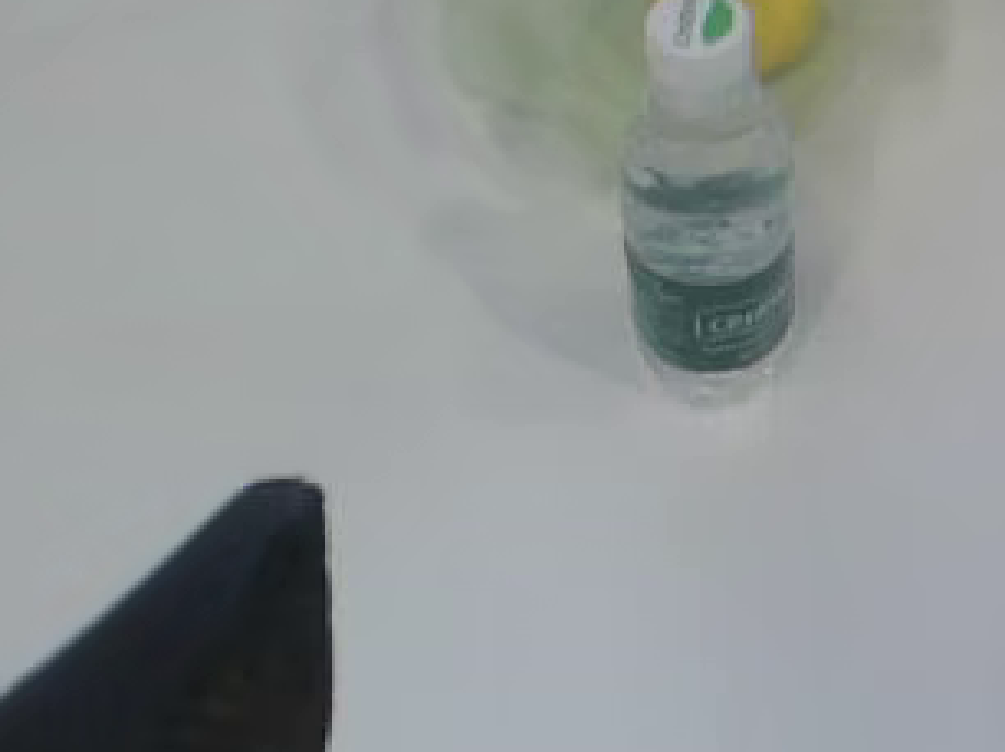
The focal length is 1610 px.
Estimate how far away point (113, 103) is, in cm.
72.4
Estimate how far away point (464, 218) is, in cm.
66.9
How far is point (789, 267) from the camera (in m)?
0.56
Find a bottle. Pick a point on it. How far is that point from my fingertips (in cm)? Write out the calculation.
Where the fingertips would meet: pixel (694, 592), depth: about 12.0 cm
Bottle: pixel (711, 152), depth: about 50.3 cm
Ahead = object depth - fingertip depth = 50.3 - 12.0 = 38.3 cm
Right of the fingertips: about 1.2 cm
Down from the fingertips: about -3.6 cm
Straight-line distance = sqrt(ahead^2 + right^2 + down^2) = sqrt(38.3^2 + 1.2^2 + (-3.6)^2) = 38.5 cm
